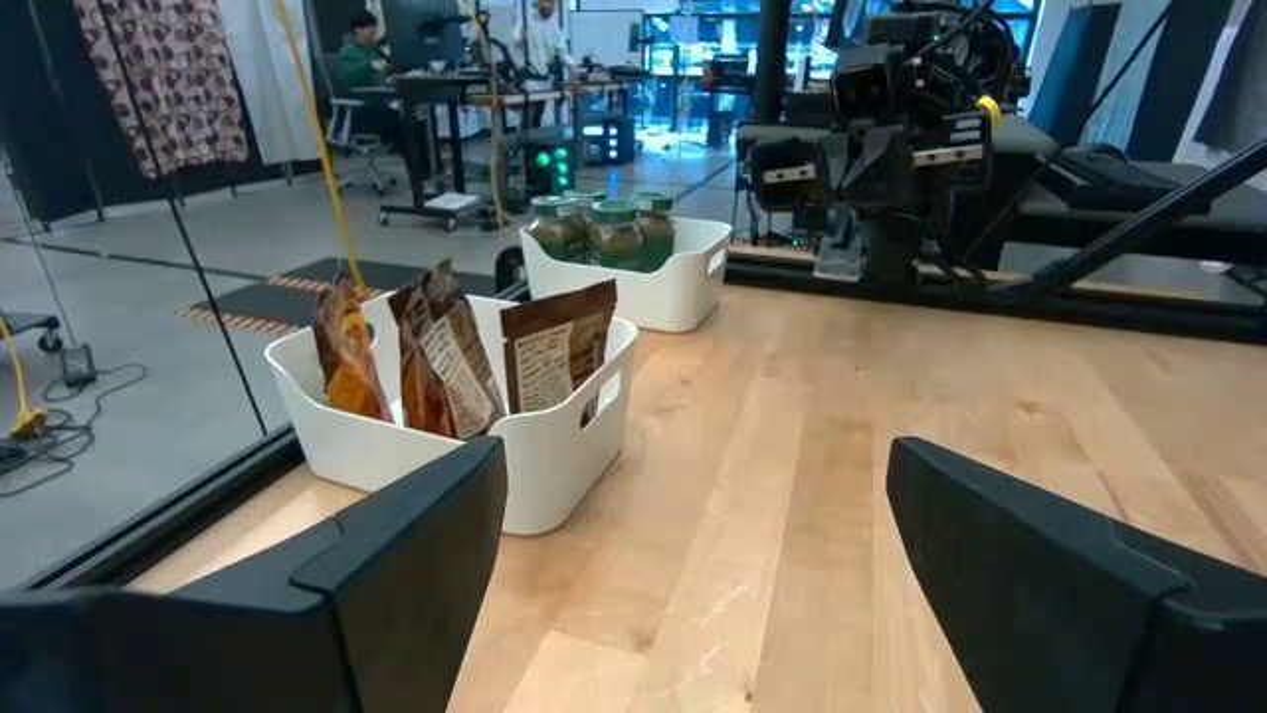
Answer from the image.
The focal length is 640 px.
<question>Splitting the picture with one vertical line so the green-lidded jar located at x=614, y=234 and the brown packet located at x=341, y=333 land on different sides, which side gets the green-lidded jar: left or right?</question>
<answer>right</answer>
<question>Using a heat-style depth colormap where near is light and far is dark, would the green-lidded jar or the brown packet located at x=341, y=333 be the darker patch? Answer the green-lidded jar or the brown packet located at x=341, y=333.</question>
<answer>the green-lidded jar</answer>
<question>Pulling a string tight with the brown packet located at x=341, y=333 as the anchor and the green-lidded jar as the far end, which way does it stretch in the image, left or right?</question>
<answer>right</answer>
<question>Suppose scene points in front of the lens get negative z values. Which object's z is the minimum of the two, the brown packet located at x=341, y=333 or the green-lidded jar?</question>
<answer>the green-lidded jar</answer>
